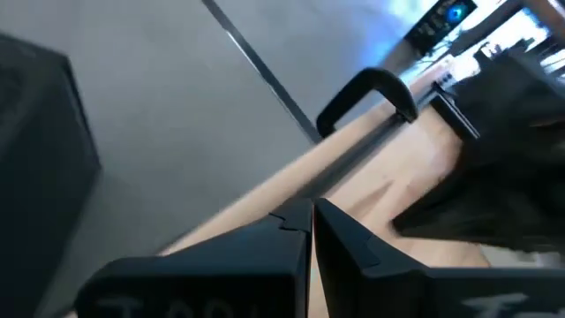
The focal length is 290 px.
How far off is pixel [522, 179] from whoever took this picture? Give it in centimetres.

16.0 centimetres

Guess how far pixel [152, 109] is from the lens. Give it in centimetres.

112.1 centimetres

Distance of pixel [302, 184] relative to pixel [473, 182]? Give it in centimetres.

14.4 centimetres

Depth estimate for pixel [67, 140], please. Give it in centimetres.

62.6 centimetres

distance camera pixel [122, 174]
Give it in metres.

0.979 metres

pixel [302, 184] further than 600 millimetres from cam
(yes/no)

No

